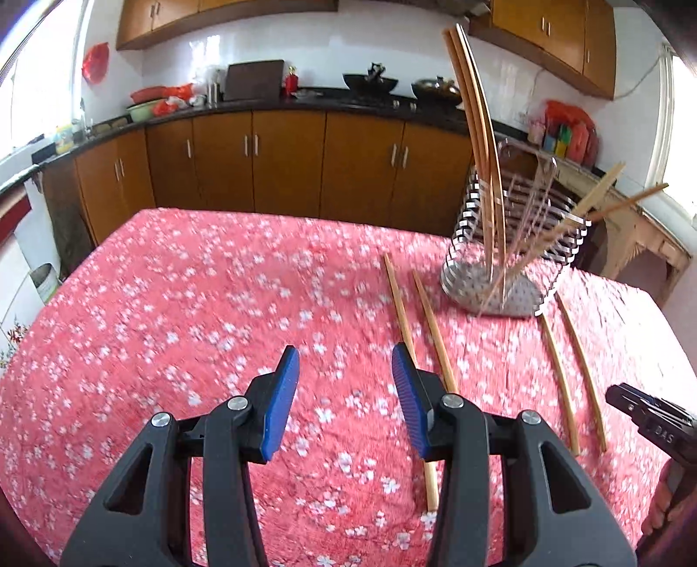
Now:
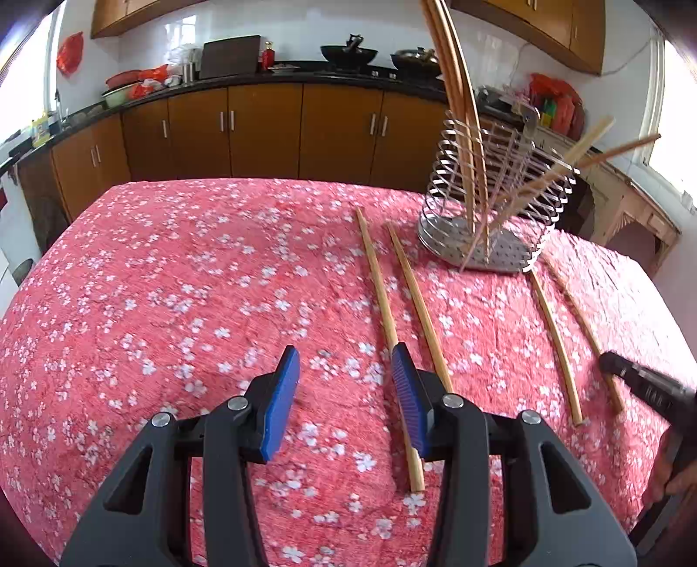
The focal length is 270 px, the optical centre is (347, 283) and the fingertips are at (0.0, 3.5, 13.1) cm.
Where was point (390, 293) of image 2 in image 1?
[415, 339]
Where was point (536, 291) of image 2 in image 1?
[546, 333]
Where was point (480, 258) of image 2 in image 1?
[496, 304]
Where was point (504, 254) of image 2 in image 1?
[518, 298]
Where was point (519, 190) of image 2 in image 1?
[535, 242]
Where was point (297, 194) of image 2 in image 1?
[328, 236]
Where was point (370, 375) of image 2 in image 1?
[396, 412]
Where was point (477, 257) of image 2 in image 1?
[494, 304]
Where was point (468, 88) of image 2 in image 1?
[493, 147]
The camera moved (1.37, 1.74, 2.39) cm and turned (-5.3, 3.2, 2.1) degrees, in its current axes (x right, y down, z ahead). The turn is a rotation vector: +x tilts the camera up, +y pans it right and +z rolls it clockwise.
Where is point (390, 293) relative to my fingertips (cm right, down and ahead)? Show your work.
In image 1: (415, 339)
Lens distortion: too large to triangulate
Estimated depth ≈ 20.7 cm
Right of the camera = (x - centre x) × depth / focal length = (390 - 347) × 20.7 / 270 = 3.3 cm
Down from the camera = (y - centre y) × depth / focal length = (293 - 283) × 20.7 / 270 = 0.8 cm
Offset = (right, down, depth) - fingertips = (3.3, 0.8, 20.7) - (0.0, 3.5, 13.1) = (3.3, -2.7, 7.6) cm
Is that point where the fingertips would close? no
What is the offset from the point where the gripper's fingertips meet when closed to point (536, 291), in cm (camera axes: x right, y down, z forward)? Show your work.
In image 1: (546, 333)
Lens distortion: too large to triangulate
Estimated depth ≈ 23.1 cm
Right of the camera ≈ 19.8 cm
Down from the camera ≈ 0.8 cm
Offset = (right, down, depth) - fingertips = (19.8, 0.8, 23.1) - (0.0, 3.5, 13.1) = (19.8, -2.7, 10.0) cm
Is that point where the fingertips would close? no
